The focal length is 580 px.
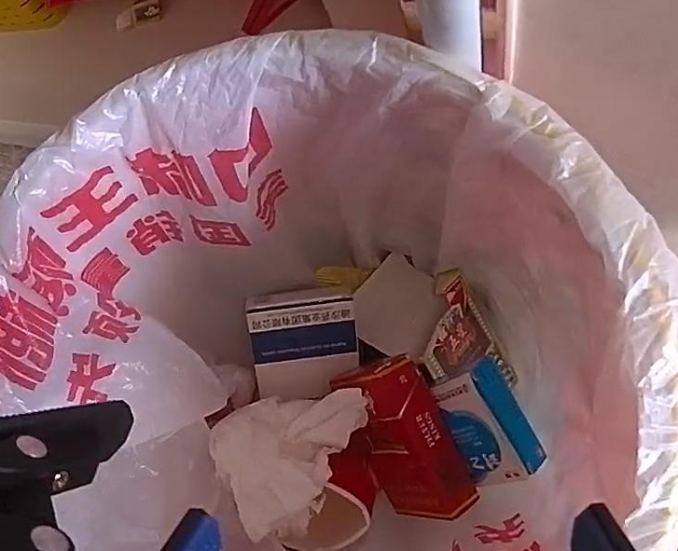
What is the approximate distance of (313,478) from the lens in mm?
264

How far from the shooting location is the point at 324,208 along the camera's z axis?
0.248 metres

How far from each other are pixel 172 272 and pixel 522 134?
0.174 metres

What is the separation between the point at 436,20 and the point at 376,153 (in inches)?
2.58

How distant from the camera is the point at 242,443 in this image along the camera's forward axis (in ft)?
0.867

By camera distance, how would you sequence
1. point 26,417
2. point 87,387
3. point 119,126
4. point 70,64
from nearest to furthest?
point 26,417, point 119,126, point 87,387, point 70,64

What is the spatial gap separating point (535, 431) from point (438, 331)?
0.084 m

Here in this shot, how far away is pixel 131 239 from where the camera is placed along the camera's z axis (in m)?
0.236

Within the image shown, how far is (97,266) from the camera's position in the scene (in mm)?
227

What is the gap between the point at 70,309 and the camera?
211 millimetres

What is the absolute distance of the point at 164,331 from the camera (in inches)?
9.79

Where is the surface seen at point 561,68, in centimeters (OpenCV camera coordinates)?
(6.6, -6.7, 16.1)

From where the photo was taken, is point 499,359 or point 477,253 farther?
point 499,359

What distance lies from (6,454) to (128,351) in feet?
0.471

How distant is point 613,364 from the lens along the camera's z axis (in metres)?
0.138

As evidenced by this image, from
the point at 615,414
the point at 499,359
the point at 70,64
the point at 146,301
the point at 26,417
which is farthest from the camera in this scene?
the point at 70,64

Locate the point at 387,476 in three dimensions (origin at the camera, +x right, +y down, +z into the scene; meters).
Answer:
(0.025, 0.107, 0.292)

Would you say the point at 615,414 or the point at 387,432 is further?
the point at 387,432

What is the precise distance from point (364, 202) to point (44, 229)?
0.430 feet

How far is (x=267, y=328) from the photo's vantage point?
0.314 m

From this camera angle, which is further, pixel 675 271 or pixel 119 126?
pixel 119 126

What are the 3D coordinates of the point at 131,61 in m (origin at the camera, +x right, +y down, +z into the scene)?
(-0.147, -0.154, 0.368)

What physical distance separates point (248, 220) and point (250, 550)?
0.158 m
